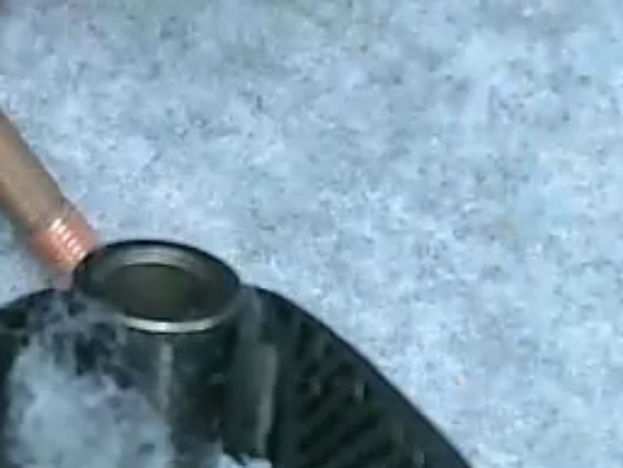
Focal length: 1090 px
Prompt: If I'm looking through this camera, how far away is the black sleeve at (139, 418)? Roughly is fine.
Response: The camera is separated from the black sleeve at (139, 418) by 112 millimetres.

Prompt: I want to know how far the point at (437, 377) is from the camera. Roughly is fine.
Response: The point at (437, 377) lies at roughly 201 millimetres from the camera.

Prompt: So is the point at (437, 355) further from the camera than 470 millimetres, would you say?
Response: Nope

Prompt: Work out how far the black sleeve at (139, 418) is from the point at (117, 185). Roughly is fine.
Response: The Euclidean distance from the black sleeve at (139, 418) to the point at (117, 185) measures 75 millimetres.

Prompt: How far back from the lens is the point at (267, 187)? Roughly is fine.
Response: The point at (267, 187) sits 183 millimetres from the camera.

